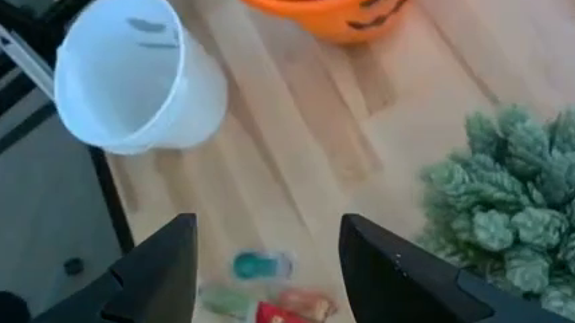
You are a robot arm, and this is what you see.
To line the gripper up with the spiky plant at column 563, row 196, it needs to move 15.9 cm to the right.
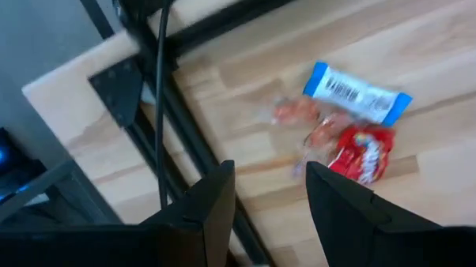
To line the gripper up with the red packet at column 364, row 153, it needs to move 9.9 cm to the right.
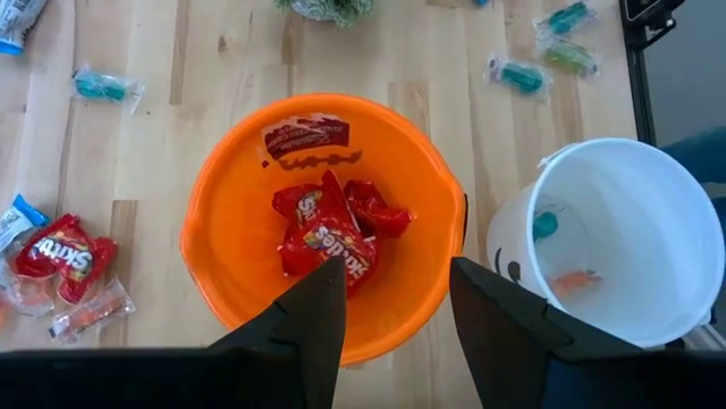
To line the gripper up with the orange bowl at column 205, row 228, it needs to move 10.8 cm to the left.
